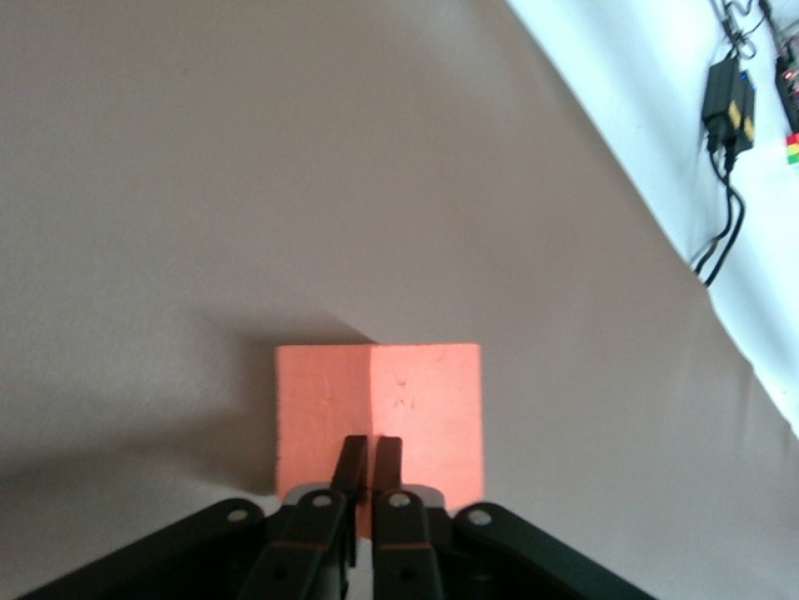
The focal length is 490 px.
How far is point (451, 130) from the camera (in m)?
0.28
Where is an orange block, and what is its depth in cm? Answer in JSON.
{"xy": [415, 394], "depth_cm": 17.3}
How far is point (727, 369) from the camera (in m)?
0.55
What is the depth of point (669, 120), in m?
0.50
